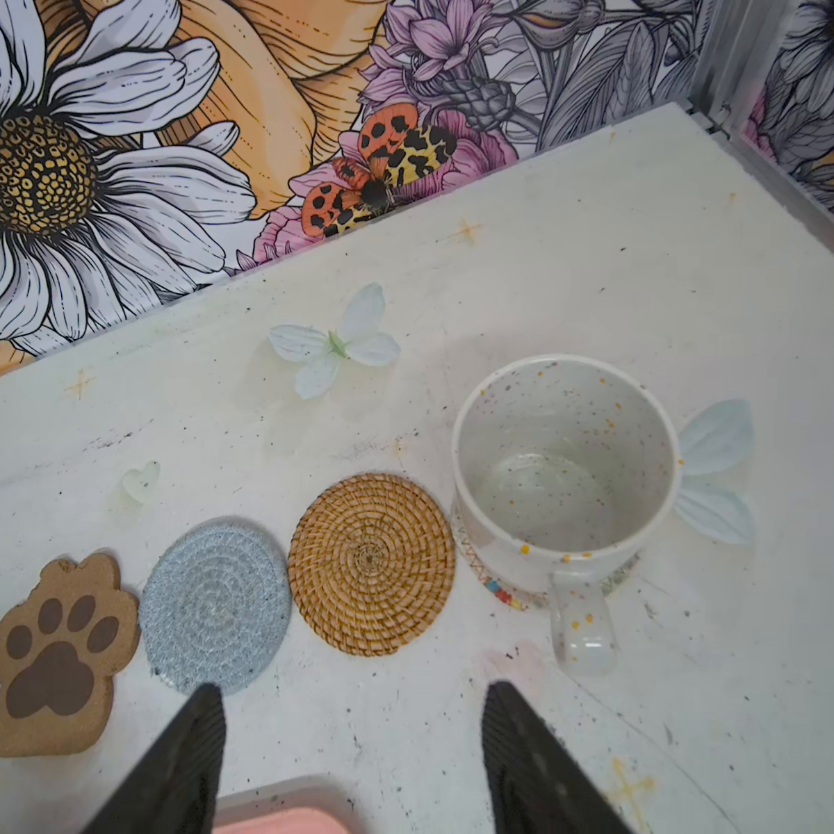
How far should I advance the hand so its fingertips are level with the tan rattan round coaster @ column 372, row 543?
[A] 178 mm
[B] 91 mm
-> [A] 178 mm
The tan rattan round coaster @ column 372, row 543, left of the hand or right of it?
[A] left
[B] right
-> [B] right
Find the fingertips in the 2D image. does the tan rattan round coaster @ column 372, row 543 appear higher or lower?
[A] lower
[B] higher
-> [B] higher
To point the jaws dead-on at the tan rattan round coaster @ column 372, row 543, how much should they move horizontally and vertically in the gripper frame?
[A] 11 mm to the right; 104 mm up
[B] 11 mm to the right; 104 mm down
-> [B] 11 mm to the right; 104 mm down
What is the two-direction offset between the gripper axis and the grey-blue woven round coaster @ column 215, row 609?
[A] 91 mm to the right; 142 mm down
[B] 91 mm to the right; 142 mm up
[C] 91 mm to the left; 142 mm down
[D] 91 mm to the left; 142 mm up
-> [C] 91 mm to the left; 142 mm down
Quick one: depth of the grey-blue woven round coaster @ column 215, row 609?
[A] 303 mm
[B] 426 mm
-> [A] 303 mm
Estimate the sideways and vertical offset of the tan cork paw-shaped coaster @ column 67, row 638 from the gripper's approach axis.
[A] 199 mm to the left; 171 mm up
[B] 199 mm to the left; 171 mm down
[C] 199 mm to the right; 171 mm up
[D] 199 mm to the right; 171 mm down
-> [B] 199 mm to the left; 171 mm down
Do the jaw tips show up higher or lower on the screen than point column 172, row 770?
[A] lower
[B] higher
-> [B] higher
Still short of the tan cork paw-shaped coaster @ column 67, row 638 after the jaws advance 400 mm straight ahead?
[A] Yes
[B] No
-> [B] No
